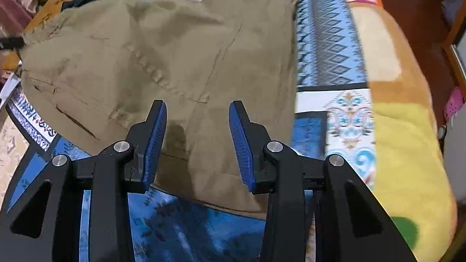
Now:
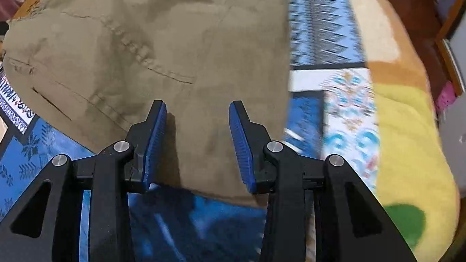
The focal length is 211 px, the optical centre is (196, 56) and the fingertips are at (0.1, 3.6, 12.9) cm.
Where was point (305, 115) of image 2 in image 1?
[307, 135]
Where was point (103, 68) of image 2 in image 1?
[121, 87]
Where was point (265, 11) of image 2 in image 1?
[273, 33]
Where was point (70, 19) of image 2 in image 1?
[87, 41]
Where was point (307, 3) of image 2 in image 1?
[313, 23]
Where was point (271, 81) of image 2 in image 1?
[277, 101]
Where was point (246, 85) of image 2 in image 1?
[254, 105]
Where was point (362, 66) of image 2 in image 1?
[364, 86]
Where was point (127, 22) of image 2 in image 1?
[142, 44]
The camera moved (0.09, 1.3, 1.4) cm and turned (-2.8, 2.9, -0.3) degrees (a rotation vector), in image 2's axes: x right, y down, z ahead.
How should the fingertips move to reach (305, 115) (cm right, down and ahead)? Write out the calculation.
Match in image 1: (307, 135)
Lens distortion: too large to triangulate
Depth by eye: about 13.9 cm
Right of the camera: about 8.3 cm
Down from the camera: about 4.5 cm
Offset = (right, down, depth) - fingertips = (8.3, 4.5, 13.9) - (0.1, 3.6, 12.9) = (8.2, 0.9, 1.0) cm
Between the fingers? no
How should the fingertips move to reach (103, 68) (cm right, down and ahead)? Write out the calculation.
Match in image 1: (121, 87)
Lens distortion: too large to triangulate
Depth by eye: about 13.6 cm
Right of the camera: about -6.4 cm
Down from the camera: about 0.9 cm
Offset = (right, down, depth) - fingertips = (-6.4, 0.9, 13.6) - (0.1, 3.6, 12.9) = (-6.5, -2.7, 0.7) cm
Between the fingers? no
